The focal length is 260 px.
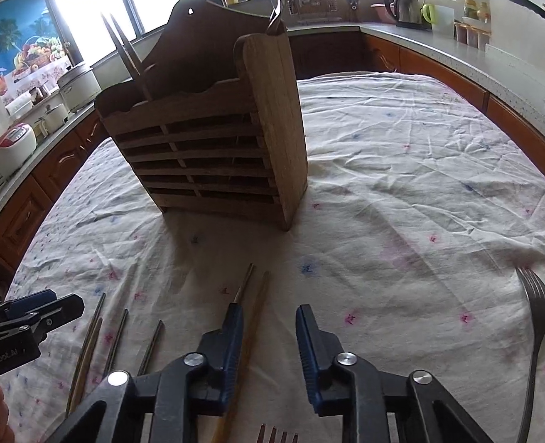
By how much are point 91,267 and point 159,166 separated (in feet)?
0.427

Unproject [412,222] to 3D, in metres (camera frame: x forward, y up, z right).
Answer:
(0.172, 0.001, 0.105)

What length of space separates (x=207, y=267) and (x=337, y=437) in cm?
14.5

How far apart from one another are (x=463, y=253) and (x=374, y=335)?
91 mm

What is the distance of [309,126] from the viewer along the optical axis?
29.9cm

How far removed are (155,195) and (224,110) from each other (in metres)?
0.132

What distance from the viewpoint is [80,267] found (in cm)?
21.6

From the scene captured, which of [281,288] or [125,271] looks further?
[125,271]

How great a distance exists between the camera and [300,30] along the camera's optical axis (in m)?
0.961

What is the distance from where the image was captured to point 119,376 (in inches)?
2.38

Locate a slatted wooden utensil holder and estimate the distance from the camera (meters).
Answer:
(216,146), 0.158 meters

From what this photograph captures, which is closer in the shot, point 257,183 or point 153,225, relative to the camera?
point 257,183

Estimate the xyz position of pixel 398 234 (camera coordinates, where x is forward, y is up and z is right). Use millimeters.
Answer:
(168, -8, 90)

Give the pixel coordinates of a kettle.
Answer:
(403, 5)

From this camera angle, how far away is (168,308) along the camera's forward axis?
16.5 centimetres

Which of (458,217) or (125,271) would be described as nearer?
(458,217)

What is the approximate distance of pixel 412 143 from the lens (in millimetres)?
240

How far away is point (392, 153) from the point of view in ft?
0.761

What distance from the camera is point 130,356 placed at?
0.142 m
